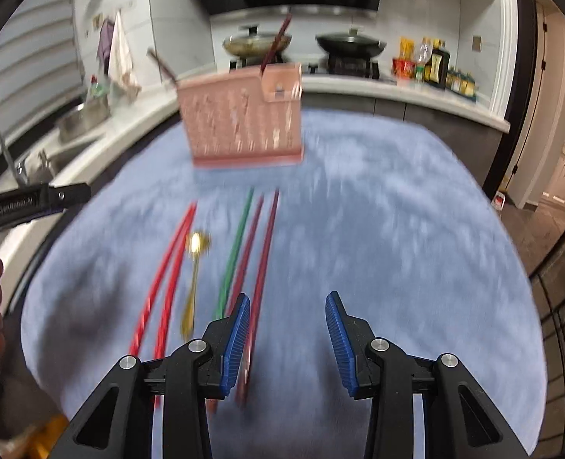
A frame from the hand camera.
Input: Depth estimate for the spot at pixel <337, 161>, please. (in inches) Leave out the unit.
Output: 13.6
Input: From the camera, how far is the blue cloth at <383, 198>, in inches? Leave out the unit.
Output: 10.9
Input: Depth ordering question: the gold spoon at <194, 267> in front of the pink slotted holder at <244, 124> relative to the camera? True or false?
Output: true
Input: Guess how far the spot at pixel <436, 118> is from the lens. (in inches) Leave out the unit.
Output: 28.1
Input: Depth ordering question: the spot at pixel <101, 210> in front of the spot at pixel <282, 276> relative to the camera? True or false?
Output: false
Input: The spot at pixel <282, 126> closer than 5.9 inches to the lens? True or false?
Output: false
